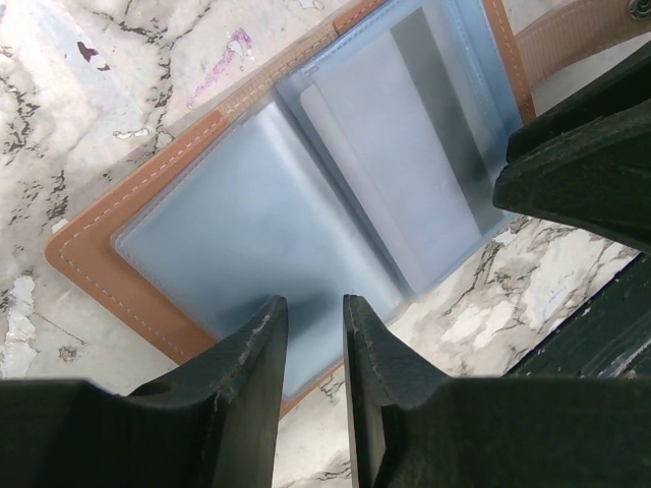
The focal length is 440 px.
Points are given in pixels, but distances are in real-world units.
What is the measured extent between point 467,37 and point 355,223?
0.072 metres

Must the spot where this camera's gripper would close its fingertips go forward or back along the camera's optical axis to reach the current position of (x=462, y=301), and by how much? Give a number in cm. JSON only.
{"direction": "forward", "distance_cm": 4.5}

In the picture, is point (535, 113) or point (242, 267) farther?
point (535, 113)

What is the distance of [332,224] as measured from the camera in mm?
149

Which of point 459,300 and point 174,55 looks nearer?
point 174,55

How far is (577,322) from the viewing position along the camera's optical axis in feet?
0.775

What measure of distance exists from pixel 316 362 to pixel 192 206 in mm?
76

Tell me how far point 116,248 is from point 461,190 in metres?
0.116

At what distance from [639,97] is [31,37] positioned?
0.166 meters

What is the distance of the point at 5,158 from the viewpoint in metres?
0.111

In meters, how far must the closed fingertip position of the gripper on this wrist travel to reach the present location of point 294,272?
0.013

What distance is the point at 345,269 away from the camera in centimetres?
15.7

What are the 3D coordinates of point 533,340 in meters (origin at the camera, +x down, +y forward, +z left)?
(0.050, 0.224, -0.108)

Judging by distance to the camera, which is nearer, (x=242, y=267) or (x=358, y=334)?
(x=358, y=334)

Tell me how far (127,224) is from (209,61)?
5.1cm

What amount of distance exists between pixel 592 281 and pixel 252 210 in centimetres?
19.1

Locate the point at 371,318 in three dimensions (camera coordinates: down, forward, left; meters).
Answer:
(0.020, 0.116, -0.012)

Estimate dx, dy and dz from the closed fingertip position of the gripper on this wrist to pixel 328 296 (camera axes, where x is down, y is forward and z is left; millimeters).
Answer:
(-2, 9, -4)

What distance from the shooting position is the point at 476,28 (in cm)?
14.6

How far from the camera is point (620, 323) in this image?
0.254 meters

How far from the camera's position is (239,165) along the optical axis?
0.430ft

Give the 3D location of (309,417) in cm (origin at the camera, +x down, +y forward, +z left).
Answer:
(7.1, 17.9, 0.6)

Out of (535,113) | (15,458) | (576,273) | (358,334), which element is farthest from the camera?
(576,273)

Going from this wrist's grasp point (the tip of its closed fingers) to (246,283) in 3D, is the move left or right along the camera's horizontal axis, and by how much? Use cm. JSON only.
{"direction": "left", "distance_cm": 2.2}

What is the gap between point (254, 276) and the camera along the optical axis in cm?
14.4

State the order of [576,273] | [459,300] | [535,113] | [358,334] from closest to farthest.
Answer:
[358,334] < [535,113] < [459,300] < [576,273]

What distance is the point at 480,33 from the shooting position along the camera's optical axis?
0.482ft
